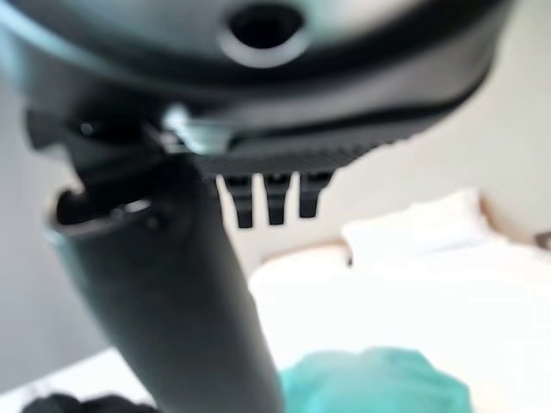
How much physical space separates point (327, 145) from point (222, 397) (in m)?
0.078

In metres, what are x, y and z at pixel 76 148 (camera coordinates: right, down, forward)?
(-0.037, -0.013, 0.049)

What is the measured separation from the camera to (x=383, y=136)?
2.36 inches

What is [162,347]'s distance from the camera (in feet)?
0.206

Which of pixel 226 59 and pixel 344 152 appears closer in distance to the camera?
pixel 226 59

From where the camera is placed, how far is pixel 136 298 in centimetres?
5.4

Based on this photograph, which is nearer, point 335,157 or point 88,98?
point 88,98

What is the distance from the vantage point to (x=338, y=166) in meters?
0.079

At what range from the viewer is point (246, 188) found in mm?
129

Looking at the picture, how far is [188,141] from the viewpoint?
53mm

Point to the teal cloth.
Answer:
[379, 384]

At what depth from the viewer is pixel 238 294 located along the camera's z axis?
0.070 m

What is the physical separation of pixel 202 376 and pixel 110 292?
0.122 ft

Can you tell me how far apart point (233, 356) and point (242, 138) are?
5.9 cm

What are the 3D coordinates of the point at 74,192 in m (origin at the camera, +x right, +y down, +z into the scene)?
(-0.039, -0.005, 0.051)

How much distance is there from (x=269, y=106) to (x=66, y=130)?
0.038 metres

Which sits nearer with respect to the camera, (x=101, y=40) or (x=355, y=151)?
(x=101, y=40)

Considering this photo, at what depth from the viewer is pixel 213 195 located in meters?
0.062
